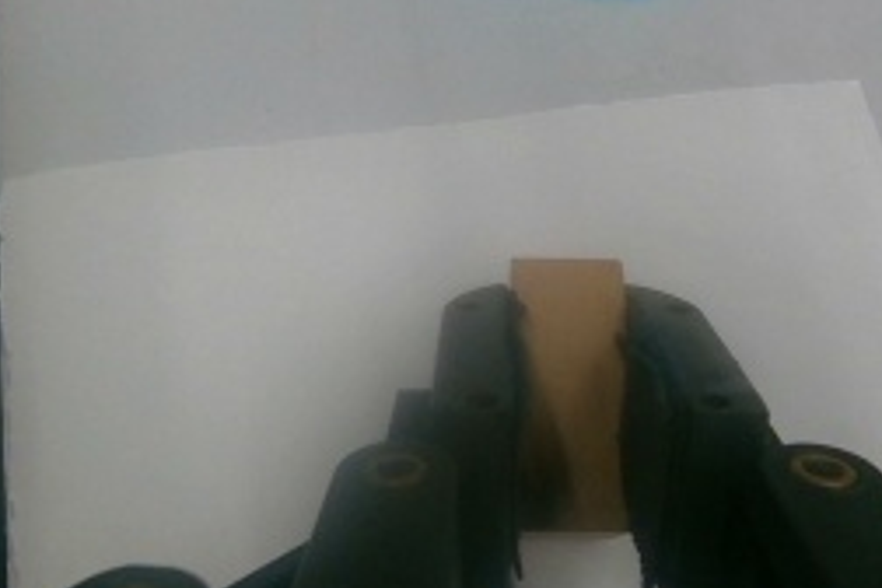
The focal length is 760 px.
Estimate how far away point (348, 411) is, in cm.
11.6
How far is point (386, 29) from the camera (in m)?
0.137
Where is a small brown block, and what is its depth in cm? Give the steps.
Location: (568, 288)
Endpoints: (568, 260), (568, 530)
Span in pixels = 530 − 260 = 270 px
Actual span ≈ 3.5 cm
Distance from the camera = focal length × actual span ÷ span in pixels = 760 × 3.5 ÷ 270 = 9.9 cm
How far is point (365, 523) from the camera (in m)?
0.066
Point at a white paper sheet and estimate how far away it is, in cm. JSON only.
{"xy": [232, 278], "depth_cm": 12.0}
